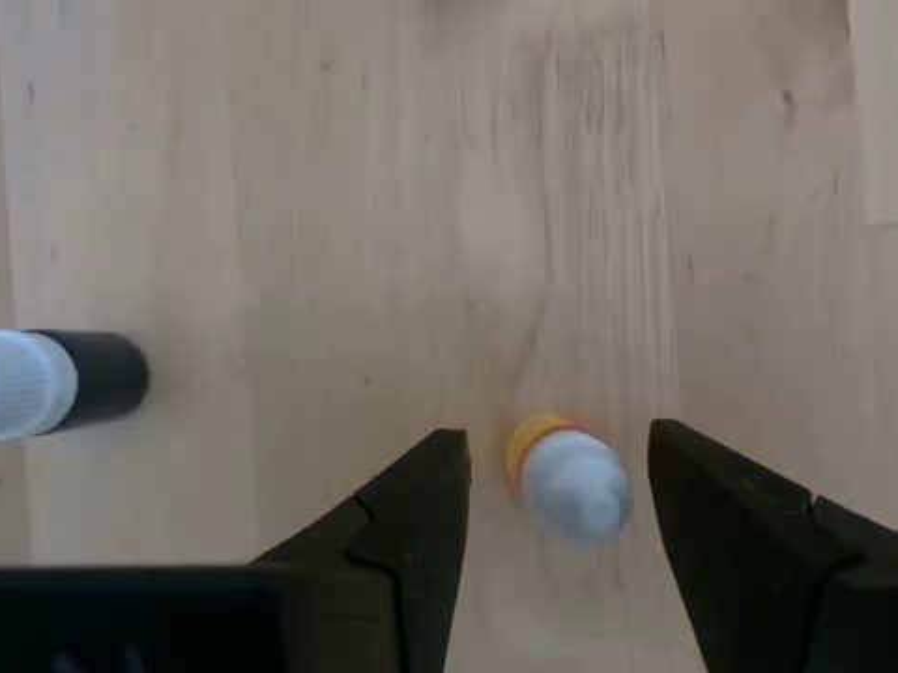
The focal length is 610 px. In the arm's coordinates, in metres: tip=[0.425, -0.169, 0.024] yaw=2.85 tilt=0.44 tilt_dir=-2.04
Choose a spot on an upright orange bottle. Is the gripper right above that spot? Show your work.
Upright orange bottle: pixel (565, 477)
Going straight down, the gripper lands at: (562, 442)
Gap right in the picture ~ -0.002 m
Gap up in the picture ~ -0.004 m
Picture right, in the arm's axes = (cos(yaw), sin(yaw)) = (cos(2.85), sin(2.85)) = (-0.958, 0.287)
Picture up, in the arm's axes = (-sin(yaw), cos(yaw)) = (-0.287, -0.958)
Move = gap right * picture right + gap up * picture up = -0.002 * (-0.958, 0.287) + (-0.004) * (-0.287, -0.958) = (0.003, 0.003) m
Goal = tip + move = (0.425, -0.169) + (0.003, 0.003) = (0.428, -0.166) m
Distance to move = sqrt(0.003**2 + 0.003**2) = 0.004 m
Lined up (within 0.02 m)? 0.004 < 0.02, so yes
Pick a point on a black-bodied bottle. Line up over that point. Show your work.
Black-bodied bottle: pixel (32, 380)
Going straight down, the gripper lands at: (562, 442)
Gap right in the picture ~ -0.083 m
Gap up in the picture ~ 0.012 m
Picture right, in the arm's axes = (cos(yaw), sin(yaw)) = (cos(2.85), sin(2.85)) = (-0.958, 0.287)
Picture up, in the arm's axes = (-sin(yaw), cos(yaw)) = (-0.287, -0.958)
Move = gap right * picture right + gap up * picture up = -0.083 * (-0.958, 0.287) + 0.012 * (-0.287, -0.958) = (0.076, -0.035) m
Goal = tip + move = (0.425, -0.169) + (0.076, -0.035) = (0.501, -0.204) m
Distance to move = sqrt(0.076**2 + (-0.035)**2) = 0.084 m
Lined up before moving (within 0.02 m)? 0.084 >= 0.02, so no
